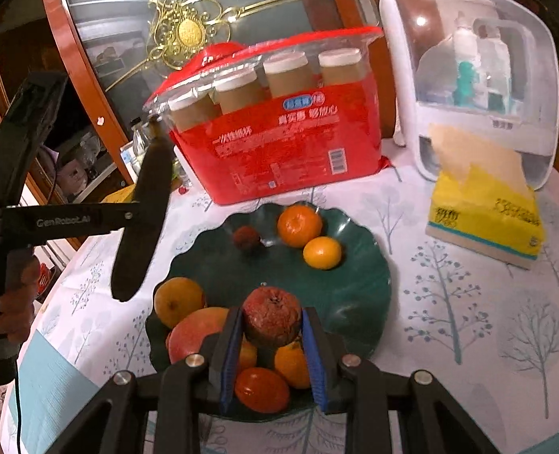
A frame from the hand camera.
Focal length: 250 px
Q1. What's nearer the camera in this picture, the yellow pear near (177, 299) or the wrinkled reddish-brown fruit near (271, 315)?
A1. wrinkled reddish-brown fruit

Q2. What's the camera depth reading for the plate near (355, 279)? Use inches. Digits only.
A2. 8.1

Q3. At what distance from the camera does the tree-patterned tablecloth near (470, 315) appear? Use inches. Digits only.
A3. 5.9

Q4. What is the distance between the camera and the spot at (162, 140)? Use inches. Digits only.
A4. 7.8

Q5. What's the 3D distance the mango near (195, 331) to the wrinkled reddish-brown fruit near (271, 315)? Use inches. Digits only.
A5. 2.8

Q6. Find the depth of the small dark red fruit near (246, 237). Use inches. Digits only.
A6. 10.5

Q7. Which one is more distant from the lens: the tomato near (261, 389) or the spot at (390, 382)?
A7. tomato near (261, 389)

